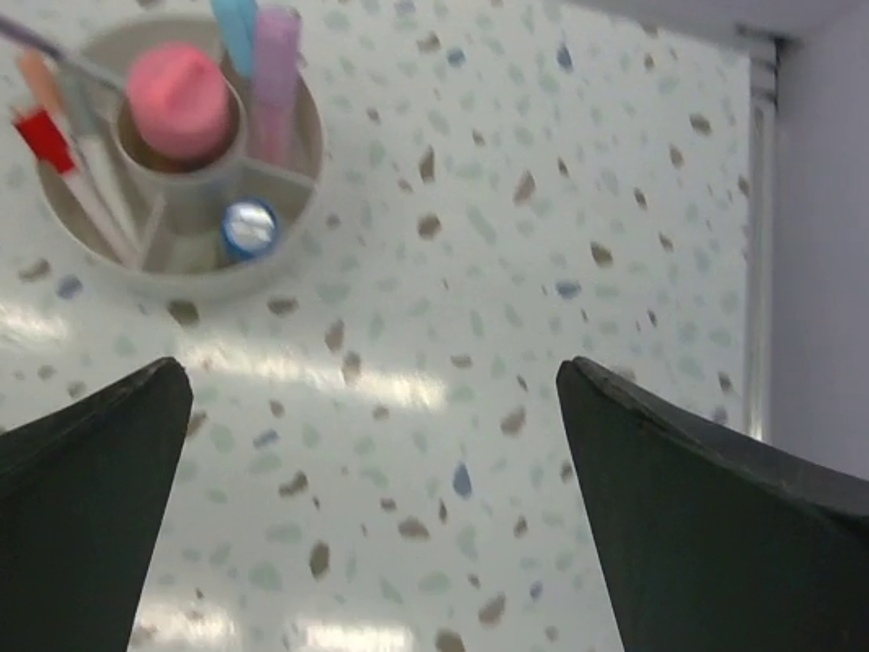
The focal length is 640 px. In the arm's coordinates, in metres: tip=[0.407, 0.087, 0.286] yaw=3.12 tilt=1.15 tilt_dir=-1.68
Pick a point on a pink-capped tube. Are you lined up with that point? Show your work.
Pink-capped tube: pixel (277, 26)
Going straight down, the gripper lands at: (298, 428)
Error right in the image: about -0.025 m
Error up in the image: about 0.188 m
Image right, in the arm's axes = (cos(yaw), sin(yaw)) = (cos(3.12), sin(3.12)) = (-1.000, 0.022)
Image up, in the arm's axes = (-sin(yaw), cos(yaw)) = (-0.022, -1.000)
Move = error right * image right + error up * image up = -0.025 * (-1.000, 0.022) + 0.188 * (-0.022, -1.000) = (0.021, -0.189) m
Goal = tip + move = (0.407, 0.087) + (0.021, -0.189) = (0.428, -0.102) m
Distance to move = sqrt(0.021^2 + (-0.189)^2) = 0.190 m
Lined up (within 0.02 m)? 0.190 >= 0.02, so no
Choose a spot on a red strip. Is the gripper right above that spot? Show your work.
Red strip: pixel (35, 126)
Going straight down, the gripper lands at: (298, 428)
Error right in the image: about -0.138 m
Error up in the image: about 0.135 m
Image right, in the arm's axes = (cos(yaw), sin(yaw)) = (cos(3.12), sin(3.12)) = (-1.000, 0.022)
Image up, in the arm's axes = (-sin(yaw), cos(yaw)) = (-0.022, -1.000)
Move = error right * image right + error up * image up = -0.138 * (-1.000, 0.022) + 0.135 * (-0.022, -1.000) = (0.135, -0.138) m
Goal = tip + move = (0.407, 0.087) + (0.135, -0.138) = (0.542, -0.051) m
Distance to move = sqrt(0.135^2 + (-0.138)^2) = 0.193 m
Lined up (within 0.02 m)? 0.193 >= 0.02, so no
